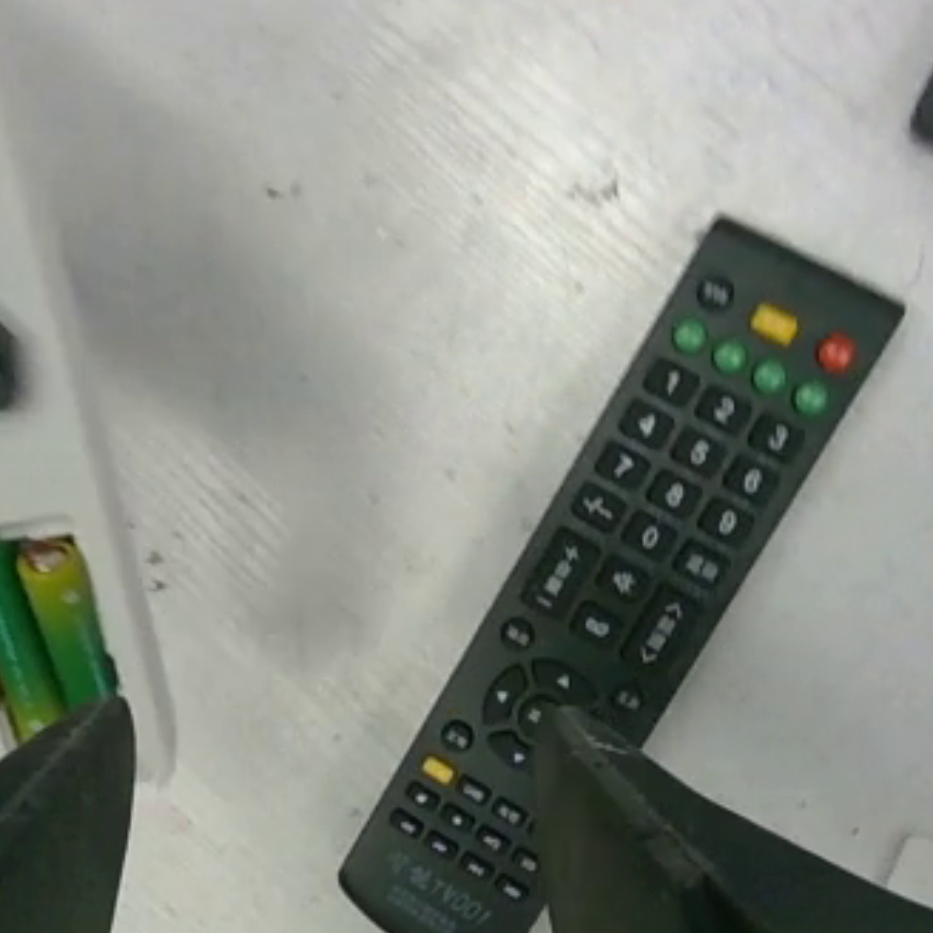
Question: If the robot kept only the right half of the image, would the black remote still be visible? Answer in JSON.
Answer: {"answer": "yes"}

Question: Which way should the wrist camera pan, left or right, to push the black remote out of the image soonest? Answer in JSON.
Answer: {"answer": "left"}

